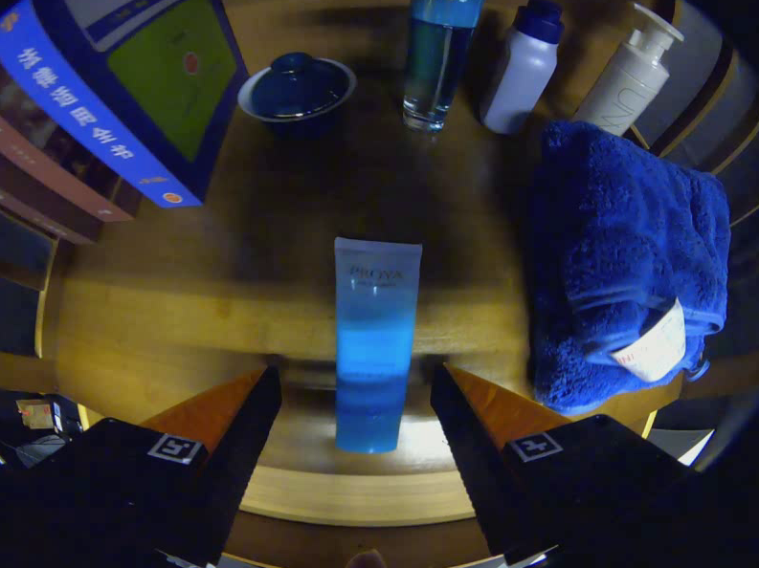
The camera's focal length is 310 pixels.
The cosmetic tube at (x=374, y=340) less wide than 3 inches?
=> Yes
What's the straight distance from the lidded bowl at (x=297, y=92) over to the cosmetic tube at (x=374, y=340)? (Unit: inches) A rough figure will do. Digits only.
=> 6
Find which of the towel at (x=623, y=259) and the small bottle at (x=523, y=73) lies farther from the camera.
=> small bottle
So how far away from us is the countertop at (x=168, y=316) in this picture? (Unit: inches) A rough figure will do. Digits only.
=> 7
